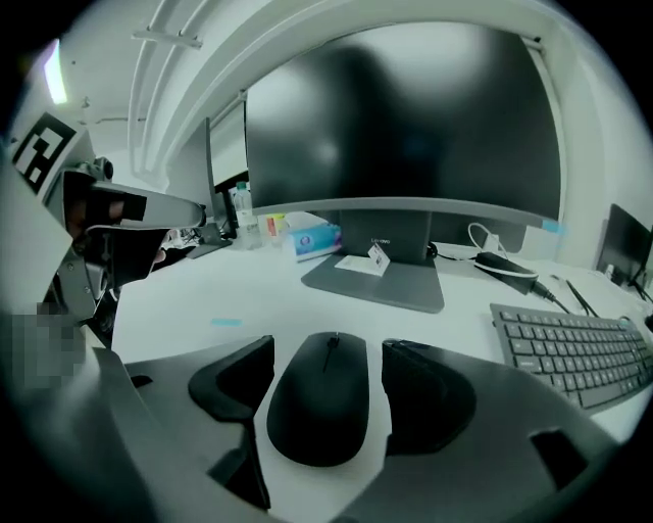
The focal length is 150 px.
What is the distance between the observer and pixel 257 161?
0.876ft

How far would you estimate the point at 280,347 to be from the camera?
0.465 feet

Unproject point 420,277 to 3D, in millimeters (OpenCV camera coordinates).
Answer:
(147, 24, 222)

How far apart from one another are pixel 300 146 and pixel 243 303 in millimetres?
266

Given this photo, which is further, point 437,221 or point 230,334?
point 437,221

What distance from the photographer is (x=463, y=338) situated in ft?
0.392

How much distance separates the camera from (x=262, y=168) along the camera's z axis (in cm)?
26.6

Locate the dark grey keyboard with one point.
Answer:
(578, 352)

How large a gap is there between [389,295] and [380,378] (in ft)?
0.339

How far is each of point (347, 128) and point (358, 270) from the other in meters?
0.218

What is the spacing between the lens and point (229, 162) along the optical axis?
0.965 metres

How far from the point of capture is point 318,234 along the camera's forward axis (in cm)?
34.2

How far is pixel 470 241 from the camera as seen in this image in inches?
12.77

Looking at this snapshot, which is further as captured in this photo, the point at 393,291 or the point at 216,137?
the point at 216,137

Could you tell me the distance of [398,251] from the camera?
271mm

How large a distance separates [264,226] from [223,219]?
0.342m

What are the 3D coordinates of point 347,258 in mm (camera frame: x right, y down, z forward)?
(38, -7, 306)

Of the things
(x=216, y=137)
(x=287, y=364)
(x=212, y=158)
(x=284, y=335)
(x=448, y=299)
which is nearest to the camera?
(x=287, y=364)
